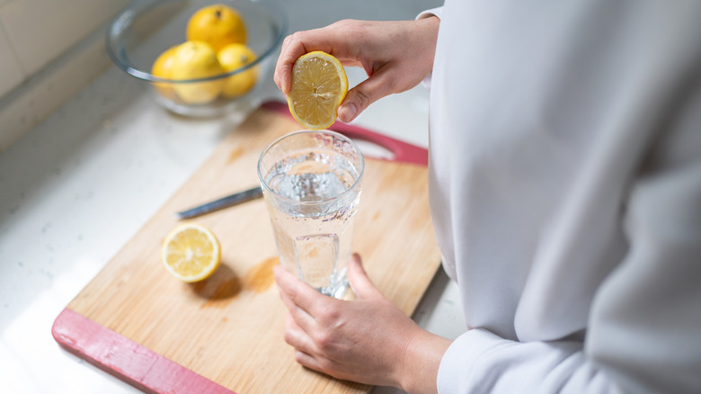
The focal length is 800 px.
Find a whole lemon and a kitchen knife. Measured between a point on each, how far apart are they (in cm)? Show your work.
Whole lemon: pixel (196, 69), depth ≈ 81.0 cm
Kitchen knife: pixel (221, 203), depth ≈ 75.7 cm
Gap across the image ≈ 13.9 cm
Depth gap = 81.0 − 75.7 = 5.3 cm
Total distance = √(gap across the image² + depth gap²) = √(13.9² + 5.3²) = 14.9 cm
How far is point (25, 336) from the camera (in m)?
0.67
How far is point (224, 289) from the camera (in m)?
0.70
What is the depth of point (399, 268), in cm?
71.2
